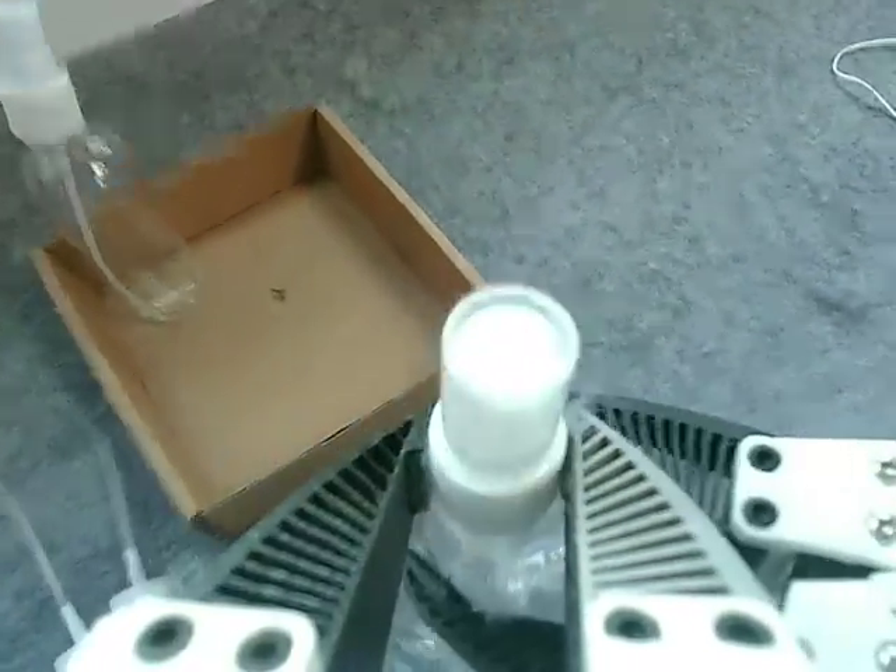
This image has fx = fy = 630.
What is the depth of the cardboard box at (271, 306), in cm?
27.2
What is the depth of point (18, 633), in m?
0.239
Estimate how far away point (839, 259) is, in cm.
32.7
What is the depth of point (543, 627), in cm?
12.2
